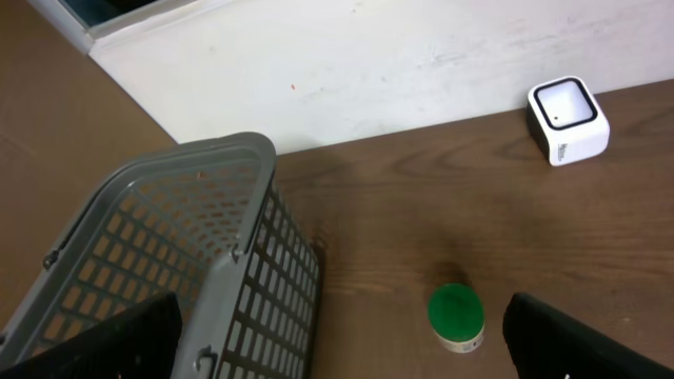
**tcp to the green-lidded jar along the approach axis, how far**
24.1 cm

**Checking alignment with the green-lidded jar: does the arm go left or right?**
right

